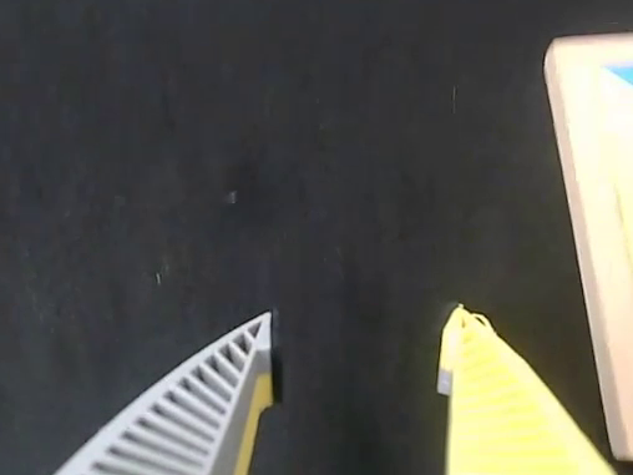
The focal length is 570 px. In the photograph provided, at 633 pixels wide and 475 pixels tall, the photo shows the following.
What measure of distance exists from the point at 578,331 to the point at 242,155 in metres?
0.108

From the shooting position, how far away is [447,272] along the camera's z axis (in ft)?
0.521

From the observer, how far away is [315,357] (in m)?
0.154

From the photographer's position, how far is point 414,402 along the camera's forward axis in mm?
148

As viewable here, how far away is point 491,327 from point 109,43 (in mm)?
154

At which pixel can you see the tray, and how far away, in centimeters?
(577, 207), 15.9 centimeters

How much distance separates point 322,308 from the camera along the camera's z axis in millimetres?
158

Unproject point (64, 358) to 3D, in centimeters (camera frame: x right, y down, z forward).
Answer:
(-7.1, 3.4, 15.8)

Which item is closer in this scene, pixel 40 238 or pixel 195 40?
pixel 40 238

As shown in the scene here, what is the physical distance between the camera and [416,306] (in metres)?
0.156

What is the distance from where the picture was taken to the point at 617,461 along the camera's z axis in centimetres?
14.0

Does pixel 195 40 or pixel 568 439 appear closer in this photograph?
pixel 568 439

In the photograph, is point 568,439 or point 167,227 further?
point 167,227

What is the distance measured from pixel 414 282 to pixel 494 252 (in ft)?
0.078

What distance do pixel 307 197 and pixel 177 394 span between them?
0.278ft

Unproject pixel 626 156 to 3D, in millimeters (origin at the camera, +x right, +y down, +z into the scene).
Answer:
(87, -23, 162)

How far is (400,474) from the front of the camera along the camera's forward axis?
143 mm

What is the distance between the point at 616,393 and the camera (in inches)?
5.54
